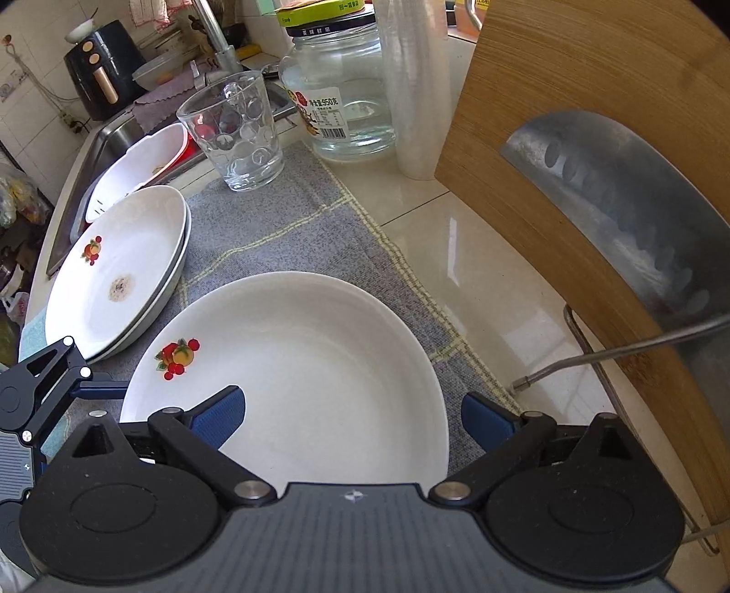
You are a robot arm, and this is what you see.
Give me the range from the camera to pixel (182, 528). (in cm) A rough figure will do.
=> 4cm
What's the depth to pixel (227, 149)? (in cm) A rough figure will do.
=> 25cm
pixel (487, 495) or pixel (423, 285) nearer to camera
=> pixel (487, 495)
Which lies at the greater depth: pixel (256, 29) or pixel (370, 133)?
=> pixel (256, 29)
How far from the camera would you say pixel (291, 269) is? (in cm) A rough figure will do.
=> 24cm
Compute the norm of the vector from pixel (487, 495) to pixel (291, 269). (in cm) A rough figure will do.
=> 21cm
